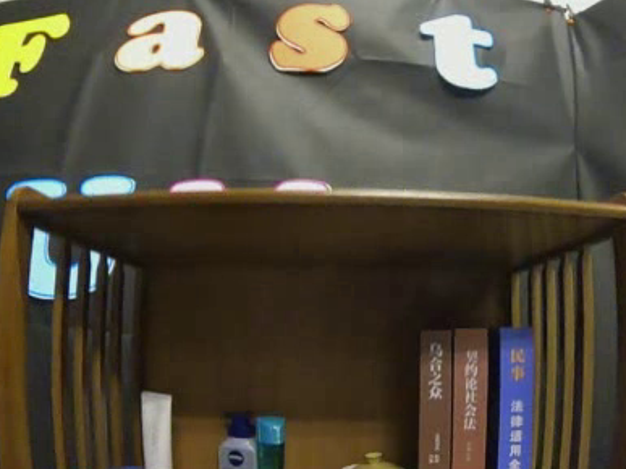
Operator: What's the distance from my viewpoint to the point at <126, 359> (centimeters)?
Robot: Depth: 67.2cm.
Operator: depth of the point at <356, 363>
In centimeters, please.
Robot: 69.7cm from the camera.
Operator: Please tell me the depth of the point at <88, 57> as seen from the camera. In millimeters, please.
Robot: Looks like 1238mm.
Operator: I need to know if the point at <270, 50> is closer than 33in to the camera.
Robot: no
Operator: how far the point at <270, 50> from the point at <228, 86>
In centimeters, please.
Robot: Somewhere around 16.0cm.
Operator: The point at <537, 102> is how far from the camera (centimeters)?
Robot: The camera is 125.4cm from the point at <537, 102>.
